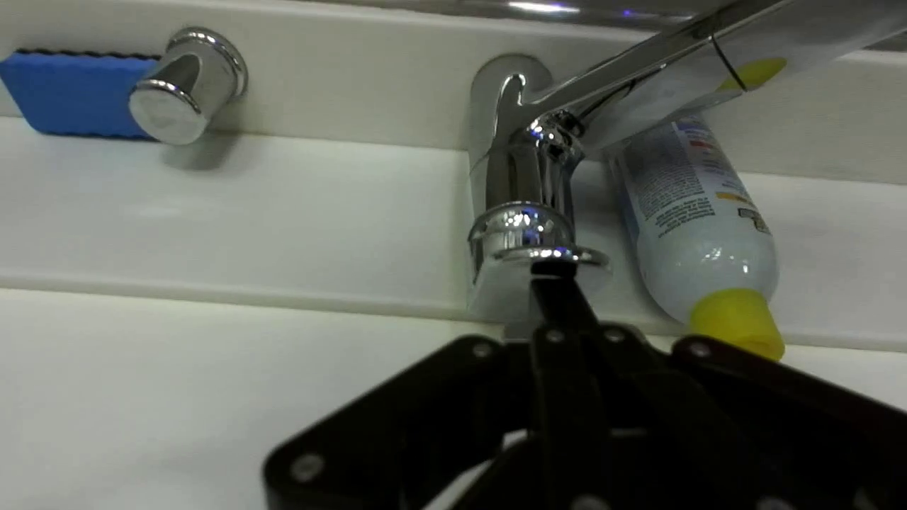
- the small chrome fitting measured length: 82 mm
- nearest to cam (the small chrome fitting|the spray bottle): the spray bottle
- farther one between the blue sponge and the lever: the blue sponge
